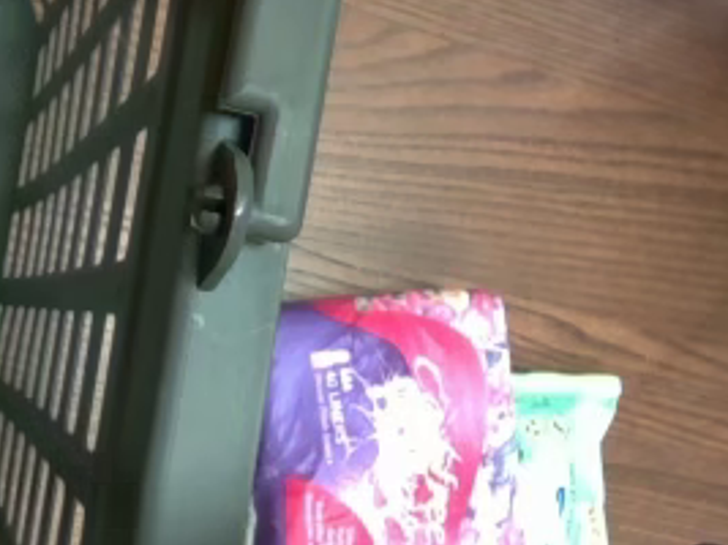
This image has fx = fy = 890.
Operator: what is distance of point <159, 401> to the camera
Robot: about 13.2 centimetres
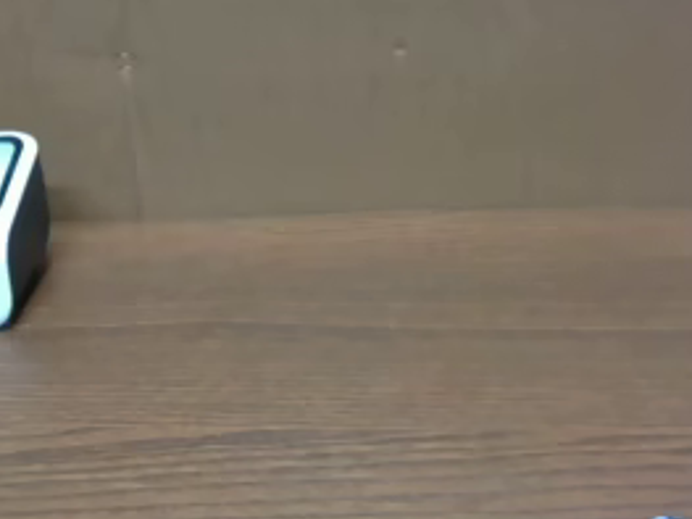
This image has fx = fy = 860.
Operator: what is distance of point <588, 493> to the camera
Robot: about 37.5 centimetres
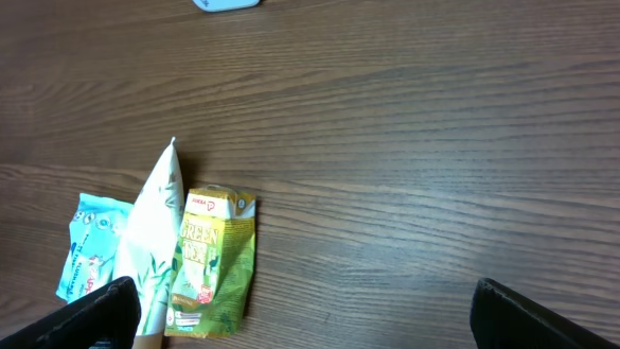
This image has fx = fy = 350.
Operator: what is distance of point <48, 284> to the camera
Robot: about 39.7 centimetres
